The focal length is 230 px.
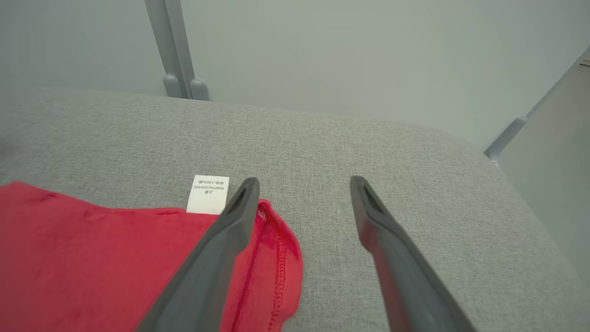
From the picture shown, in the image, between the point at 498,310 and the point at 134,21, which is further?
the point at 134,21

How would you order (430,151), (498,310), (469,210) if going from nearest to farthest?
(498,310) < (469,210) < (430,151)

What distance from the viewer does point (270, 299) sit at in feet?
0.436

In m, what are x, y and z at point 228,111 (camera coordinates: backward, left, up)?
(-0.290, 0.085, 0.068)

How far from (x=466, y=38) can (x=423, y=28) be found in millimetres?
109

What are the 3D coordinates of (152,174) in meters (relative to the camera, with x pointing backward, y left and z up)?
(-0.193, 0.122, -0.009)

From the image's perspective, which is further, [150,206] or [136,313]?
[150,206]

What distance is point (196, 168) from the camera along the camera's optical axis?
205 mm

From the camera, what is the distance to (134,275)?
13.3 cm

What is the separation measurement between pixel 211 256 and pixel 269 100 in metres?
0.585

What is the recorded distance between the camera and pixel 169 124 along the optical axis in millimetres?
249

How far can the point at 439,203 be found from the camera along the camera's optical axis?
0.220m

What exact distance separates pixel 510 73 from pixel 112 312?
0.838 meters

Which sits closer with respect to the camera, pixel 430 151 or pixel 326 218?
pixel 326 218

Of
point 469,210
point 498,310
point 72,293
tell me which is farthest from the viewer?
point 469,210

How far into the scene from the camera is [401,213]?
0.204 m

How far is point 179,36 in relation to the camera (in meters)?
0.501

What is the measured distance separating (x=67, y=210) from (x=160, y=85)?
0.554 m

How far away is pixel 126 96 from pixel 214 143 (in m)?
0.165

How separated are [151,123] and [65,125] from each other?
8.2cm

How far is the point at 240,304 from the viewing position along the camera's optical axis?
12.8 cm

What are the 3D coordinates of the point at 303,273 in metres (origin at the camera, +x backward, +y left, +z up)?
(-0.155, -0.006, -0.075)

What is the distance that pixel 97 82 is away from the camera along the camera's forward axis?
58.5cm
